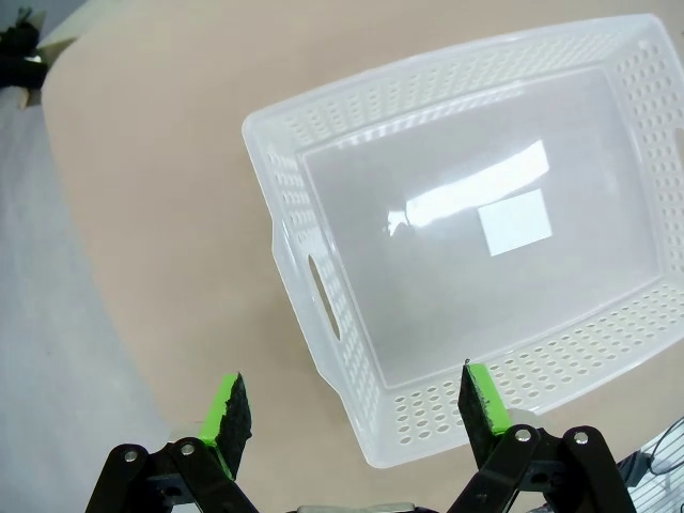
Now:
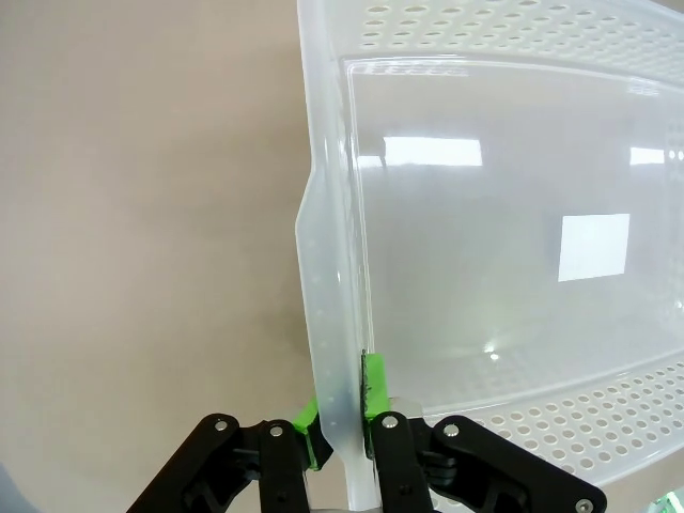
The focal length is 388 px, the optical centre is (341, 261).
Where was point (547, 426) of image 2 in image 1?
out of view
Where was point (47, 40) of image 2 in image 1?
[311, 38]
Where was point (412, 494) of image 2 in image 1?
on the gripper
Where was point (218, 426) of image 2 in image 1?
on the gripper
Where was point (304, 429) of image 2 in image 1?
on the gripper
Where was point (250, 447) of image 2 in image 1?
on the gripper
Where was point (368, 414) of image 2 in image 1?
on the gripper
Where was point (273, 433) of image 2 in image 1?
on the gripper
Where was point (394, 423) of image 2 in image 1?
on the gripper
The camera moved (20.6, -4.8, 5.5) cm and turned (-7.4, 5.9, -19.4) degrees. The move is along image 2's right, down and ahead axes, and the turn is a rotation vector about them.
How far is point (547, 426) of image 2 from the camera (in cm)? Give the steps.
Same point in image 1: out of view, so can't triangulate
Depth ≈ 18.1 cm
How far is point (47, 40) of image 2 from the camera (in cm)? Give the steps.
Same point in image 1: (311, 38)
Lens distortion: too large to triangulate
Depth ≈ 16.8 cm
